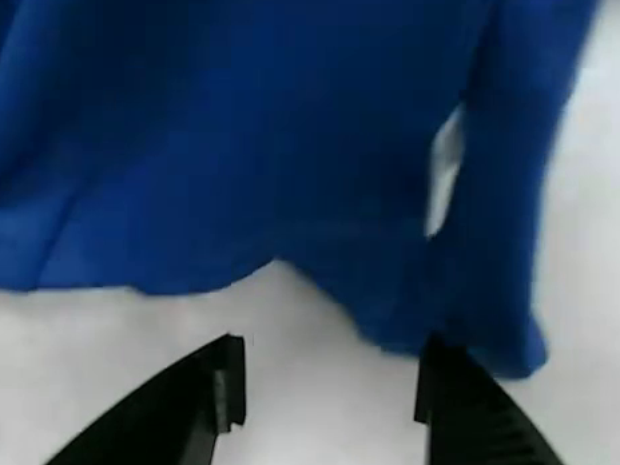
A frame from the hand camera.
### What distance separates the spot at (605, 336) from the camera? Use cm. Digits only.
15.0

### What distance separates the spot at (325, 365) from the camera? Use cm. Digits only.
15.5

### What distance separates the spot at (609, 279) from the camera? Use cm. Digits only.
14.8

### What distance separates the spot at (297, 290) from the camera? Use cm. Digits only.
15.0

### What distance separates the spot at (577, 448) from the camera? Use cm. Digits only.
15.5

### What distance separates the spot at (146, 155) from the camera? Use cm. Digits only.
14.8

